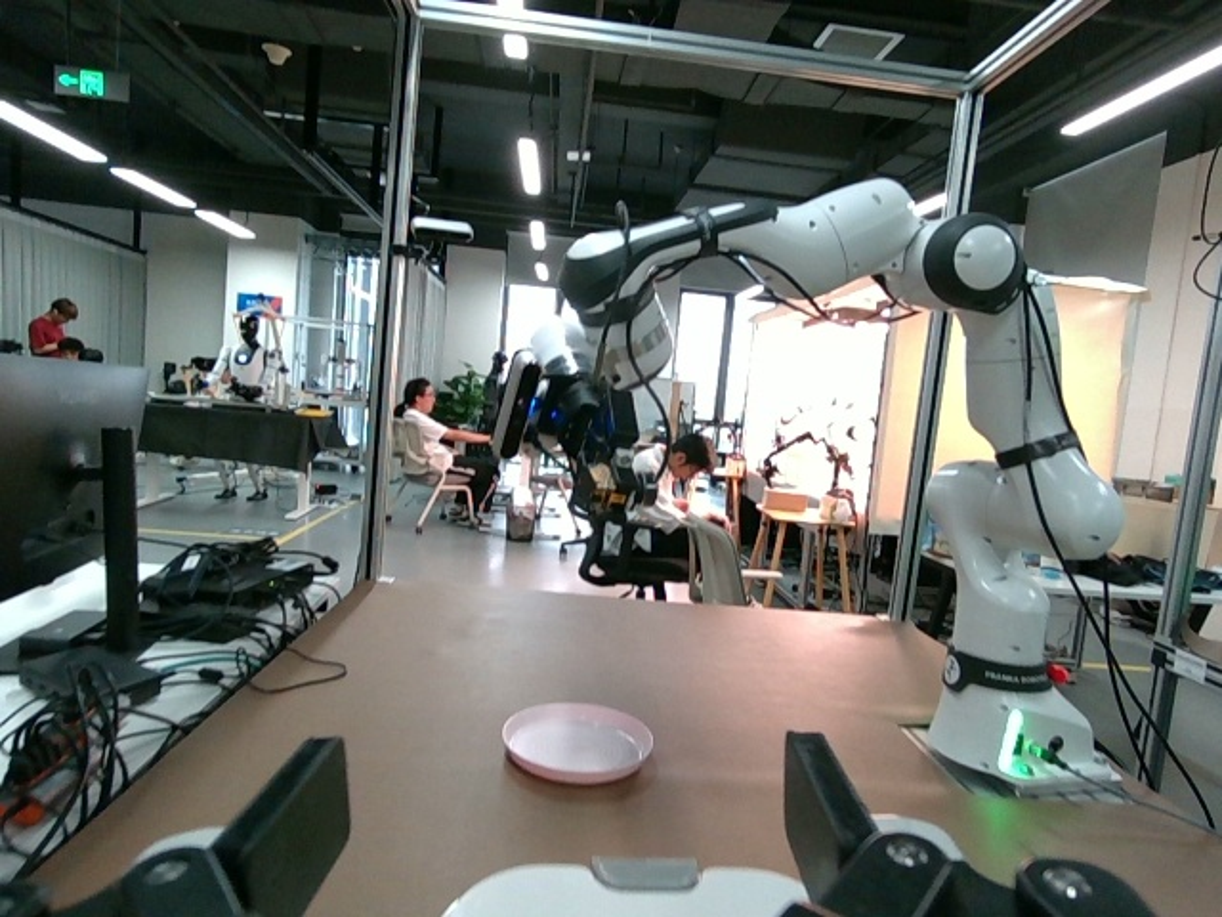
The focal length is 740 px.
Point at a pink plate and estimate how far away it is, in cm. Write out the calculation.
Position in the image: (569, 744)
Edges: (505, 744), (652, 744)
Span in the image = 652 - 505 = 147 px
True span ≈ 18.0 cm
Depth = focal length × true span / span in the image = 740 × 18.0 / 147 = 90.6 cm
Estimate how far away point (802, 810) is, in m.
0.13
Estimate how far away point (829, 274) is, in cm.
87.2
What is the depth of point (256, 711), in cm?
92.5
